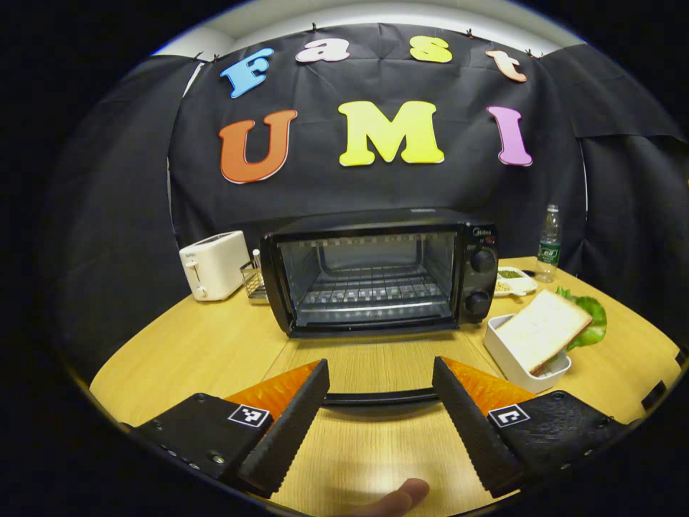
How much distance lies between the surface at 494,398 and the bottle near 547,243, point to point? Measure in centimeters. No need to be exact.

Around 50 cm, point to point.

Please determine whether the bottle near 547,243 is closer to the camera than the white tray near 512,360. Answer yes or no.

No.

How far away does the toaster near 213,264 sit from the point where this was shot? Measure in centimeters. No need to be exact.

About 48 cm from the camera.

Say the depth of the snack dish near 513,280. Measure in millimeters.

About 411 mm.

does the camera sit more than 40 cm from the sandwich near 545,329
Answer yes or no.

No.

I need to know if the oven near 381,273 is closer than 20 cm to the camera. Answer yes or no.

No.

